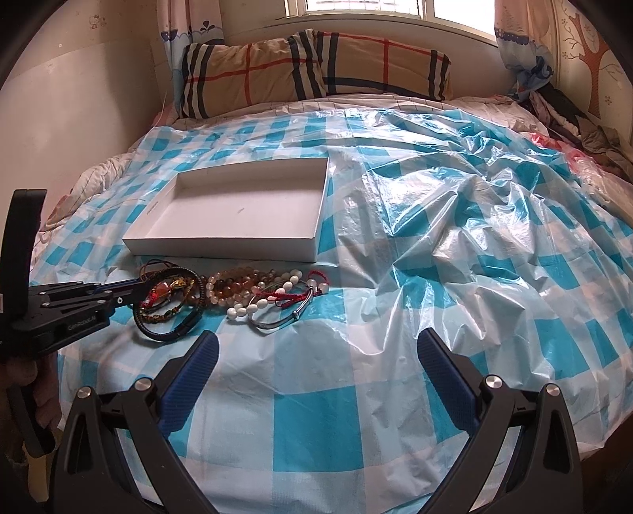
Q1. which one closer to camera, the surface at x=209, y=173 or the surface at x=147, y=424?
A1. the surface at x=147, y=424

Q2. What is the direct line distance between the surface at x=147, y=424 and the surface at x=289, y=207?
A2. approximately 30.9cm

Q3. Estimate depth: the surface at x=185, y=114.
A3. approximately 82.5cm

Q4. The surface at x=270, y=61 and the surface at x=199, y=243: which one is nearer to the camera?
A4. the surface at x=199, y=243

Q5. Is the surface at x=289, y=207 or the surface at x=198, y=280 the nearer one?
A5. the surface at x=198, y=280

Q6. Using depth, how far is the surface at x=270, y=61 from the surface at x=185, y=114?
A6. approximately 45.0cm

